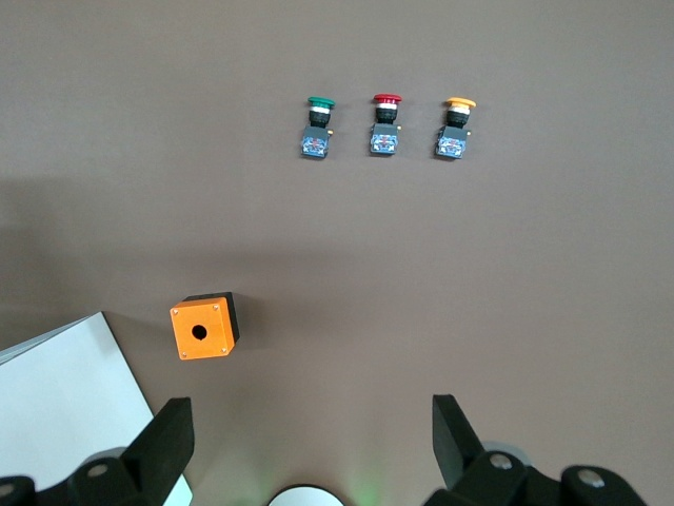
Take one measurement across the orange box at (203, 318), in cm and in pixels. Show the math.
Actual size ≈ 8.8 cm
Edges: (200, 296), (210, 356)
Size in pixels = √((210 − 200)² + (356 − 296)²) = 61 px
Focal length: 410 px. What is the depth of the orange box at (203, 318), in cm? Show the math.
Depth = focal length × actual size / size in pixels = 410 × 8.8 / 61 = 59.1 cm
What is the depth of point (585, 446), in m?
0.659
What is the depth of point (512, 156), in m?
0.581
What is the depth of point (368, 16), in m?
0.552
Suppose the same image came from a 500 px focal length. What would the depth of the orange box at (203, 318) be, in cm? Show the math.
Depth = focal length × actual size / size in pixels = 500 × 8.8 / 61 = 72.1 cm
